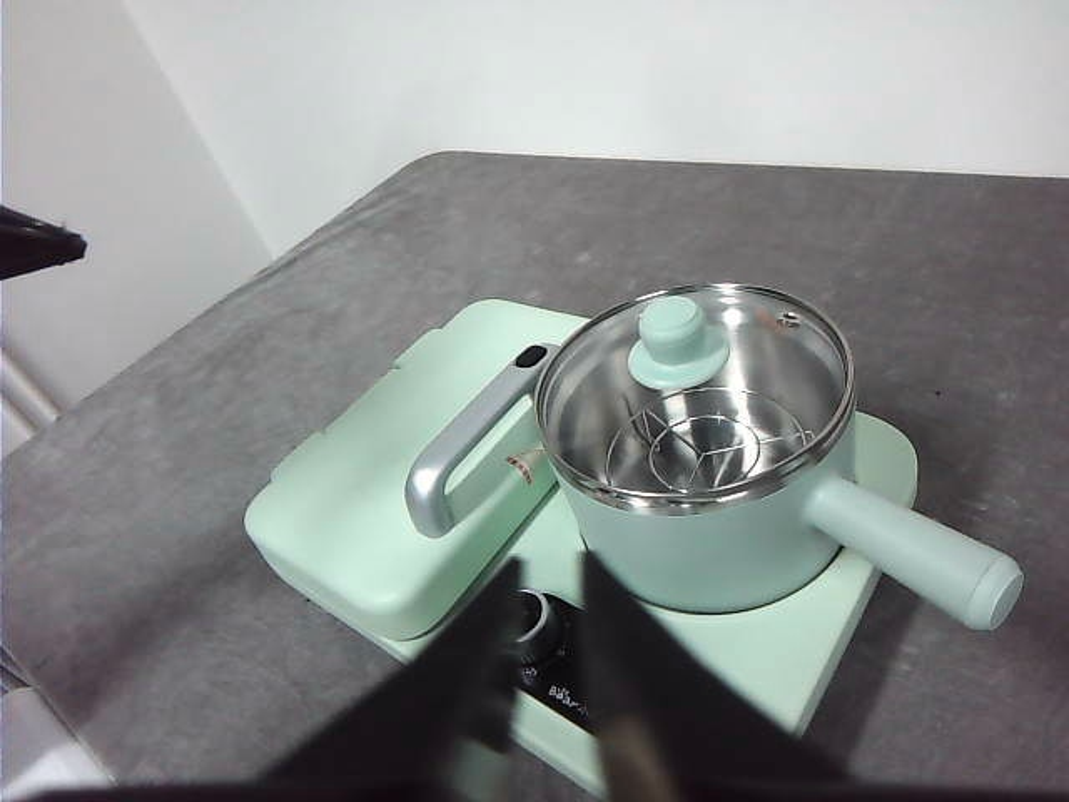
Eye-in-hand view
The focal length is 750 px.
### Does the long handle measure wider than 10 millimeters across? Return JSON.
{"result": true}

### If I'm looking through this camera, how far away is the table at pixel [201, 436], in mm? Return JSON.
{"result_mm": 724}

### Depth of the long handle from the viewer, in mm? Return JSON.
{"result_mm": 306}

